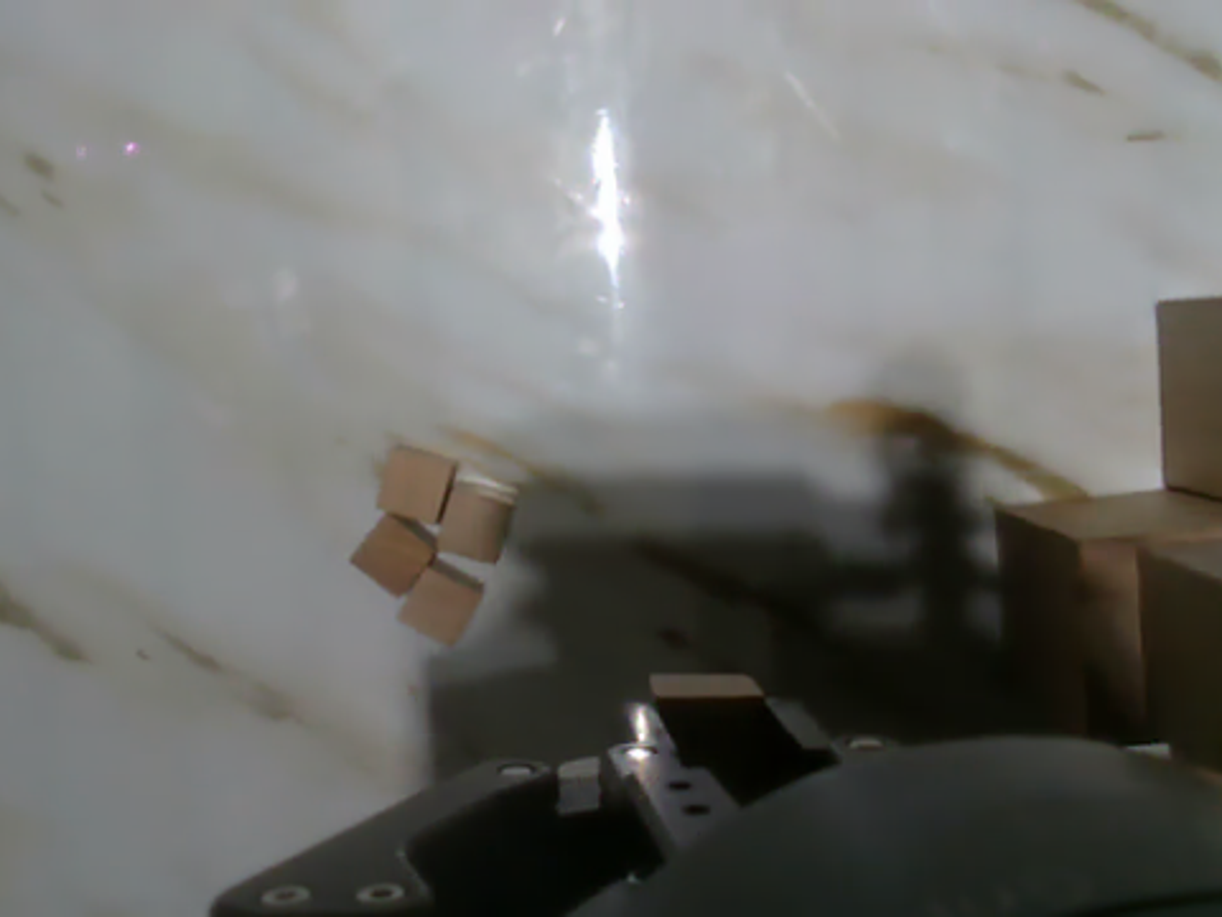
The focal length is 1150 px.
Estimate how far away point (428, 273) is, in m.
0.362
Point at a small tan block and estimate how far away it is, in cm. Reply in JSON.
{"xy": [390, 556], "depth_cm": 35.2}
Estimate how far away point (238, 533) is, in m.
0.373
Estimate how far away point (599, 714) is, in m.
0.375
